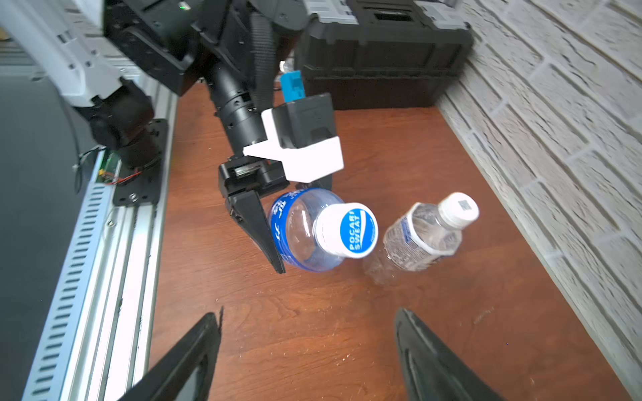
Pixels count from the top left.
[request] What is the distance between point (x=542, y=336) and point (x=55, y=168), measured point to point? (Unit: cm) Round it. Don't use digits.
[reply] Ninety-one centimetres.
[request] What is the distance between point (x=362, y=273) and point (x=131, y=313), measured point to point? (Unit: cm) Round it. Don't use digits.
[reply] Thirty-six centimetres.
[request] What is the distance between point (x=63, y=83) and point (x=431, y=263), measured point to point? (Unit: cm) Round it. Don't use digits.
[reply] Forty-nine centimetres.
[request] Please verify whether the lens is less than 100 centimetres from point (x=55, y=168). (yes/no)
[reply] Yes.
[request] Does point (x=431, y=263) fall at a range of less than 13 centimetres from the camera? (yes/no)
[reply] No.
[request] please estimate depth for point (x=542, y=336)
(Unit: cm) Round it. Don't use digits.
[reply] Thirty-nine centimetres.
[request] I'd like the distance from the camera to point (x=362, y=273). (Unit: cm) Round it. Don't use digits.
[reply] Thirty-nine centimetres.
